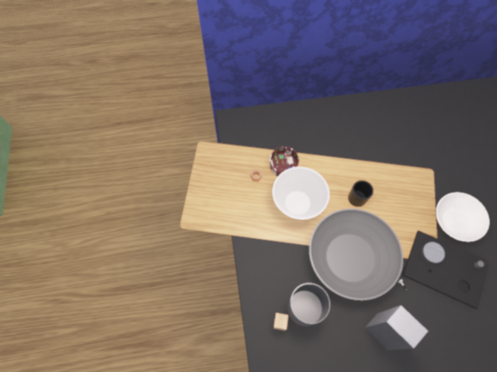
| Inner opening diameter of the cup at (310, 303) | 7.8 cm |
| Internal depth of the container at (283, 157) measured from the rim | 3.0 cm |
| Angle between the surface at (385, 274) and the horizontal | 46° |
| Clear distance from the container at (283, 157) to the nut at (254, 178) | 2.9 cm |
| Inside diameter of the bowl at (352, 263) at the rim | 20.1 cm |
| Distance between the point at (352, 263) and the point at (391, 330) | 20.4 cm |
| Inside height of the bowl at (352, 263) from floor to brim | 5.1 cm |
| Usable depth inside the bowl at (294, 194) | 6.7 cm |
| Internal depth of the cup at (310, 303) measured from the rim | 8.3 cm |
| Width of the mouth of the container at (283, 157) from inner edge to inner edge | 7.1 cm |
